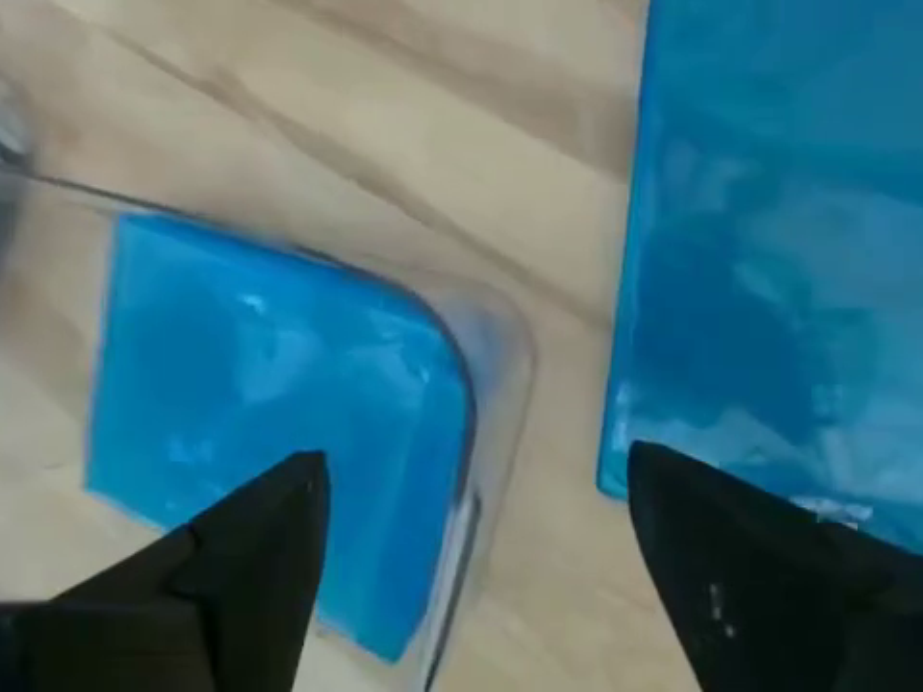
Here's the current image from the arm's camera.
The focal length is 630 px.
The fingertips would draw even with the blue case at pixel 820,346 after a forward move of 8 cm.
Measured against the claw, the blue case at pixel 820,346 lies right.
